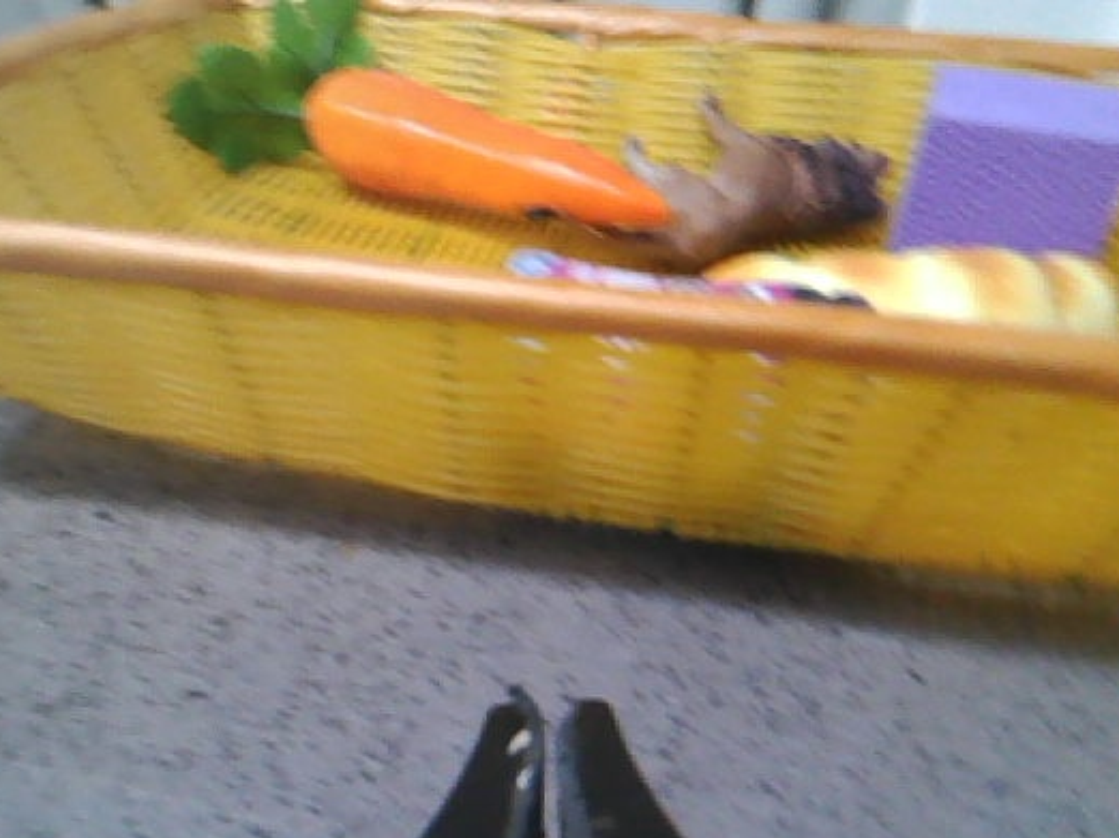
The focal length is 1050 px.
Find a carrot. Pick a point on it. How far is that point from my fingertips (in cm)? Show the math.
Where the fingertips would meet: at (548, 777), depth ≈ 11.7 cm
Carrot: at (468, 148), depth ≈ 35.9 cm
Ahead = object depth - fingertip depth = 35.9 - 11.7 = 24.2 cm
Right of the fingertips ≈ -2.6 cm
Down from the fingertips ≈ -14.9 cm
Distance = sqrt(ahead^2 + right^2 + down^2) = sqrt(24.2^2 + (-2.6)^2 + (-14.9)^2) = 28.5 cm
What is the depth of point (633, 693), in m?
0.199
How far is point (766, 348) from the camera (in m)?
0.171
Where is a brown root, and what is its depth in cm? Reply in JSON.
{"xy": [770, 196], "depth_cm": 36.8}
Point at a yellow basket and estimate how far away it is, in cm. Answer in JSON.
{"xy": [489, 397], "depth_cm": 19.8}
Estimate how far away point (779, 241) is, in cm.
38.4
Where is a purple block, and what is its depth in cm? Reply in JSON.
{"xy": [1015, 161], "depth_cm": 32.3}
